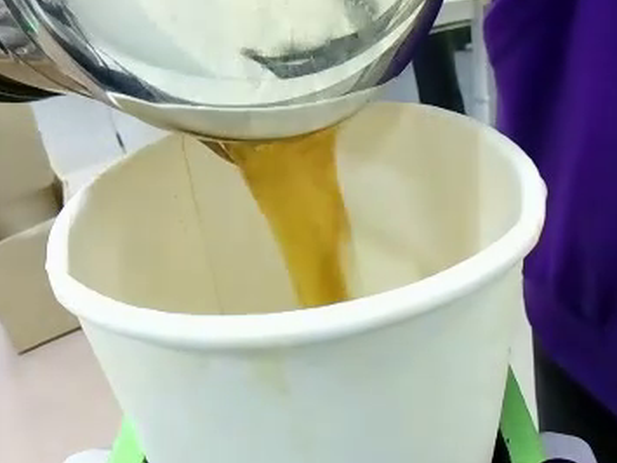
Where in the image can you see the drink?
(301, 216)

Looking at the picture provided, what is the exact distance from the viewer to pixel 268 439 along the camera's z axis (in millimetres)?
76

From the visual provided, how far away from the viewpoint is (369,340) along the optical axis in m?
0.07

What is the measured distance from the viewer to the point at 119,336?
7.3 centimetres

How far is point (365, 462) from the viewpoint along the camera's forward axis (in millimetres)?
80

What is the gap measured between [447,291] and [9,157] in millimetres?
484

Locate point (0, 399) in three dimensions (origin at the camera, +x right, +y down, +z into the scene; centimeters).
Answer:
(-21.7, 12.0, 40.2)

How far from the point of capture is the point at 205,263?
5.19 inches

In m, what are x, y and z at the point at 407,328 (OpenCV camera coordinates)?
(0.011, 0.011, 0.069)

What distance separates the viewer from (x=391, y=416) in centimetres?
7.6

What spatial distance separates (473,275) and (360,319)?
15 millimetres

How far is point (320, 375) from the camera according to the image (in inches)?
2.75

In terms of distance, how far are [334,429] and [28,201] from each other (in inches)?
19.33

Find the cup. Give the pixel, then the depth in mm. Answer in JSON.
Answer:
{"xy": [324, 373], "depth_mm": 70}

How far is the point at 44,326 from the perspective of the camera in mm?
453
